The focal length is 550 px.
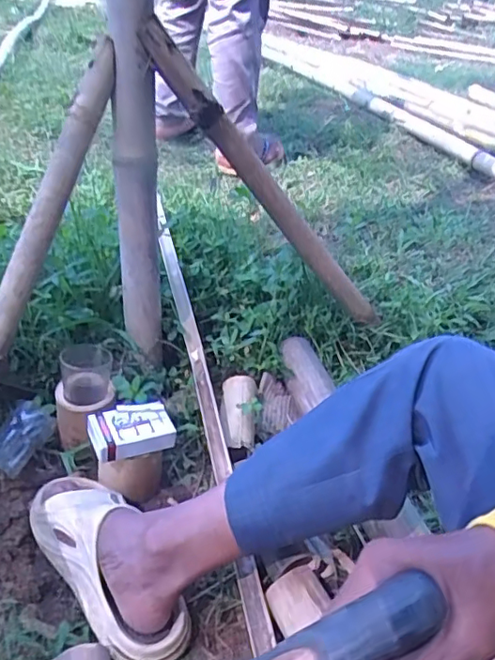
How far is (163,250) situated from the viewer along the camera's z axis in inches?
39.66

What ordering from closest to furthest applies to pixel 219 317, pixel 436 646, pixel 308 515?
pixel 436 646, pixel 308 515, pixel 219 317

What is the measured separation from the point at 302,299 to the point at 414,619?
2.545 feet

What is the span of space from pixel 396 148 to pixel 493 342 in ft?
3.398

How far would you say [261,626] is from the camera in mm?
600

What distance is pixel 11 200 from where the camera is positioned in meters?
1.245

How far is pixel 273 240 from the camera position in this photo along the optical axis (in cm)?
129.7

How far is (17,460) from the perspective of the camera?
2.590ft

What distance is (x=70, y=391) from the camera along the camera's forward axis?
77.4cm

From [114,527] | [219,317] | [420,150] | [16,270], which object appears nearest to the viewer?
[114,527]

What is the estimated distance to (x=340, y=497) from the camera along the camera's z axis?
1.741 ft

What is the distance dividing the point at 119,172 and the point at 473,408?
52.4cm

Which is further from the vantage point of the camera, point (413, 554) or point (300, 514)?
point (300, 514)

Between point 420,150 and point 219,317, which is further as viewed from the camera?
point 420,150

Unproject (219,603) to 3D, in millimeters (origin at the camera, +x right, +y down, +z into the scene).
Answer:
(-32, 318, 634)

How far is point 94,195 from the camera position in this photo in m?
1.260

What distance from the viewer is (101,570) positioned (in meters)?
0.588

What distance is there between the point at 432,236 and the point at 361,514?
0.975 m

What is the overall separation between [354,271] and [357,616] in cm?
99.7

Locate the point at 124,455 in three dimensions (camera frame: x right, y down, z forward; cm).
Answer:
(-15.2, 15.8, 69.6)

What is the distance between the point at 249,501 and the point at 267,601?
140 mm

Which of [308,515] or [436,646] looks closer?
[436,646]

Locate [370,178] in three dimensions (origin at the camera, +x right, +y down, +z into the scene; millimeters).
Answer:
(362, -442, 1620)
